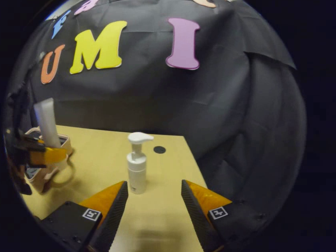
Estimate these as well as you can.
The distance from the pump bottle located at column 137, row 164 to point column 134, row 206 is 151mm.
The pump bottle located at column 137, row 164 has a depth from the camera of 268mm.
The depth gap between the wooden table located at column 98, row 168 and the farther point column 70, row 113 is 260mm.
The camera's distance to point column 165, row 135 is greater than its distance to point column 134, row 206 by 453mm.
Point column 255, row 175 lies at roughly 664mm from the camera.
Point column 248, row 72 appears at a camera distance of 679mm.
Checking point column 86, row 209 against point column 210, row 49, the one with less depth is point column 86, row 209.
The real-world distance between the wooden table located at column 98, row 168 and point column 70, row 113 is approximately 525mm.
